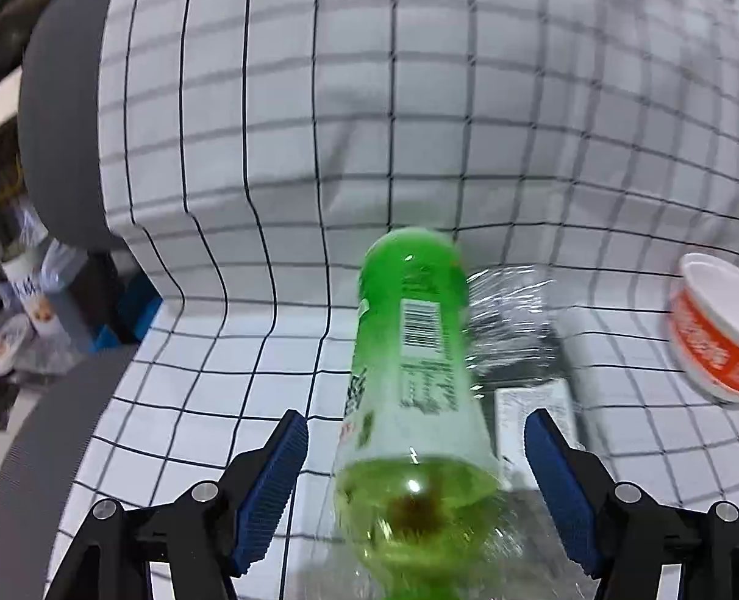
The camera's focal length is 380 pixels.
Q: Which of pixel x=447, y=526 and pixel x=209, y=52 is at the greater distance from the camera? Answer in JSON.
A: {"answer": "pixel x=209, y=52"}
Q: In this image, which is closer: pixel x=341, y=61 or pixel x=540, y=159? Answer in JSON.
A: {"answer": "pixel x=341, y=61"}
Q: how much further is pixel x=388, y=180 than pixel x=410, y=539 from the cam
Answer in mm. Answer in JSON.
A: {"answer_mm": 131}
